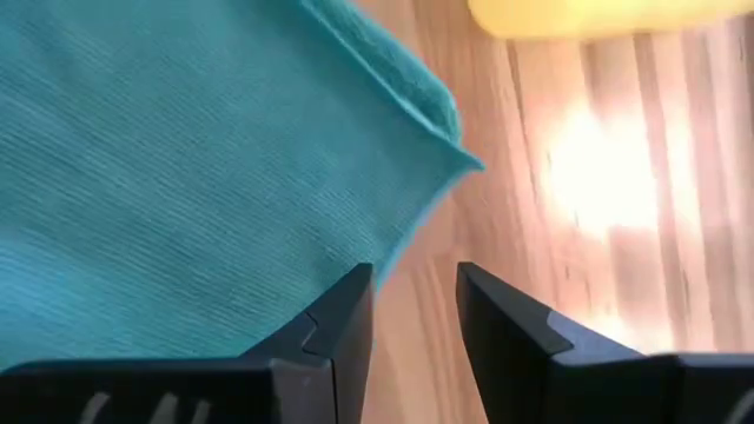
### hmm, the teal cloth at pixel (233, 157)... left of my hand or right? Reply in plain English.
Confirmed: left.

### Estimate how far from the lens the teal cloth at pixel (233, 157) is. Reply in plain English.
That's 11.9 cm.

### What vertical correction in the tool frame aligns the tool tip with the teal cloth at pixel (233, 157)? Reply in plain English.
Nudge it 3.1 cm up.

